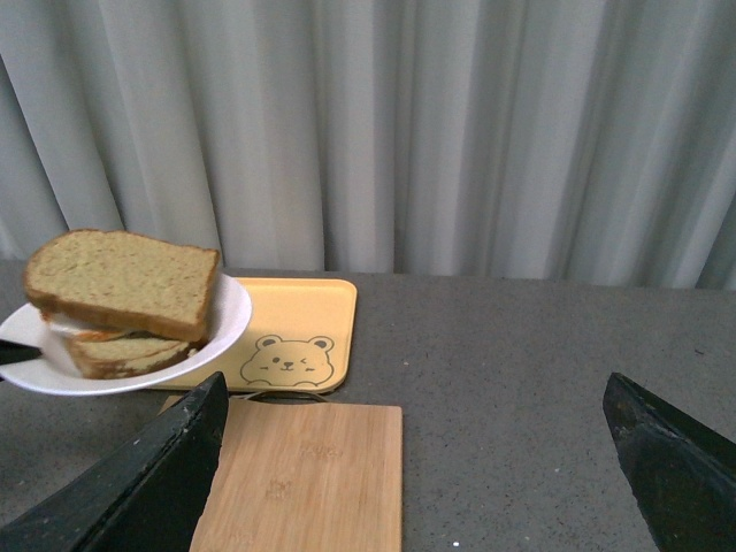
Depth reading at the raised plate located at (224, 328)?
roughly 40.8 centimetres
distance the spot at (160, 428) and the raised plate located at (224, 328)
roughly 34.2 centimetres
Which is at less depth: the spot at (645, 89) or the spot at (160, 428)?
the spot at (160, 428)
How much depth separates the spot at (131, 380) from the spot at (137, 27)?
roughly 18.8 centimetres
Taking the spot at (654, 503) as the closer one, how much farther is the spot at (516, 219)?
roughly 60.7 centimetres
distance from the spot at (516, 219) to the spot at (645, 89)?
roughly 22.9 centimetres
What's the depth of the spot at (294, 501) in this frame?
roughly 36.0 centimetres
